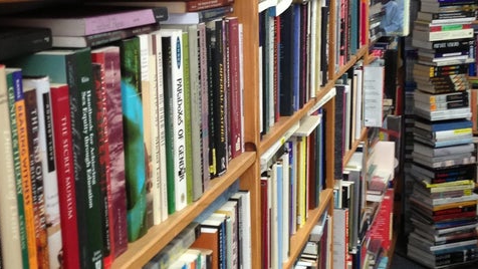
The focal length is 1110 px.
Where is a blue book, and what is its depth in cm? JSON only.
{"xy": [444, 124], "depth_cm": 429.1}
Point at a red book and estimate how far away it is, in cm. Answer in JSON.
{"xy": [237, 87], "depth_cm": 173.2}
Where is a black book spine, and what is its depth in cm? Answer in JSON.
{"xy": [101, 152], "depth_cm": 130.5}
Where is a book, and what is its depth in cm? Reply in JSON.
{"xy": [111, 147], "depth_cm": 133.3}
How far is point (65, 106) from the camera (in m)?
1.223
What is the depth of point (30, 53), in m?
1.246
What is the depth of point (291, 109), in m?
2.109
